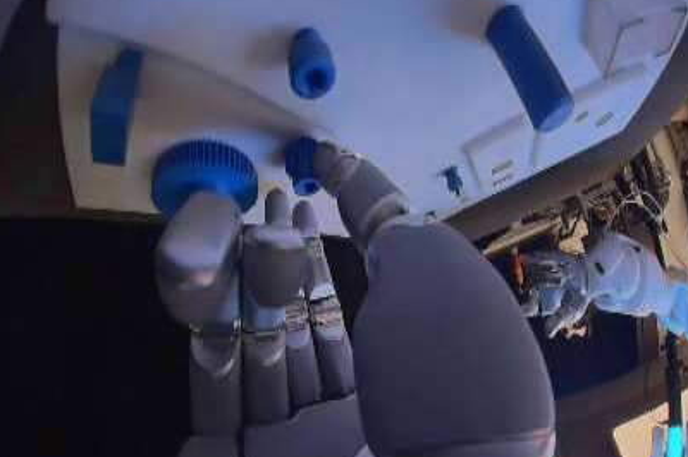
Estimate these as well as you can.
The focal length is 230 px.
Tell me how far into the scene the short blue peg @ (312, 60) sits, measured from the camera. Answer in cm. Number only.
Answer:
5.0
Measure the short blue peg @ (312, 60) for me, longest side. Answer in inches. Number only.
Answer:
0.7
